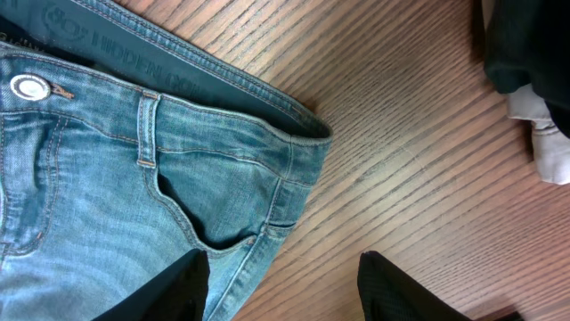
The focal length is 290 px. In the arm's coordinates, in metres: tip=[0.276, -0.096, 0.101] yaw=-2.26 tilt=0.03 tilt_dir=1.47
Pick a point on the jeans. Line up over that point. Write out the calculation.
Jeans: pixel (163, 156)
Where the gripper would land: (287, 158)
Offset right in the image ≈ -0.083 m
Offset up in the image ≈ -0.008 m
Image right, in the arm's axes = (cos(yaw), sin(yaw)) = (cos(-2.26), sin(-2.26)) = (-0.636, -0.772)
Image up, in the arm's axes = (-sin(yaw), cos(yaw)) = (0.772, -0.636)
Move = offset right × image right + offset up × image up = -0.083 × (-0.636, -0.772) + (-0.008) × (0.772, -0.636) = (0.047, 0.069) m
Goal = tip + move = (0.276, -0.096) + (0.047, 0.069) = (0.323, -0.027) m
Distance to move = √(0.047² + 0.069²) = 0.083 m
Lined up before moving (within 0.02 m)? 0.083 ≥ 0.02, so no
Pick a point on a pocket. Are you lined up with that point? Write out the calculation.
Pocket: pixel (218, 186)
Where the gripper would land: (287, 158)
Offset right in the image ≈ -0.048 m
Offset up in the image ≈ -0.032 m
Image right, in the arm's axes = (cos(yaw), sin(yaw)) = (cos(-2.26), sin(-2.26)) = (-0.636, -0.772)
Image up, in the arm's axes = (-sin(yaw), cos(yaw)) = (0.772, -0.636)
Move = offset right × image right + offset up × image up = -0.048 × (-0.636, -0.772) + (-0.032) × (0.772, -0.636) = (0.006, 0.057) m
Goal = tip + move = (0.276, -0.096) + (0.006, 0.057) = (0.282, -0.039) m
Distance to move = √(0.006² + 0.057²) = 0.057 m
Lined up (within 0.02 m)? 0.057 ≥ 0.02, so no
